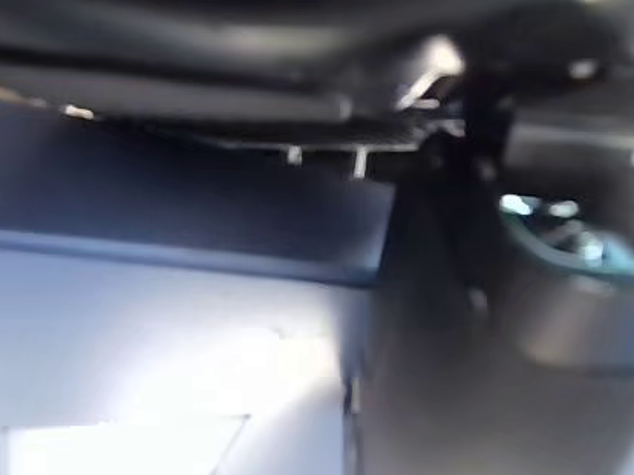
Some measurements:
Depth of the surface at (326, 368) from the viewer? Approximately 9.2 cm.
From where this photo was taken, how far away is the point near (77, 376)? That's 8.6 cm.
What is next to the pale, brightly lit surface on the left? A dark grey or black surface is next to it, on its right.
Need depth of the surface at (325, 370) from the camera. Close to 9.3 cm.
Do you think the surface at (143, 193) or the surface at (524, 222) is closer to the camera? Looks like the surface at (524, 222).
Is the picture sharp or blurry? Blurry
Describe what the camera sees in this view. A pale bluish surface with a bright glare fills the lower left, with a darker blue band above it. Dark parts run across the top and down the right side, where there is a rounded dark piece with a teal edge and shiny spots. It is hard to tell exactly what the objects are.
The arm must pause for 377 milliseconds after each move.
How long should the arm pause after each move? 377 milliseconds
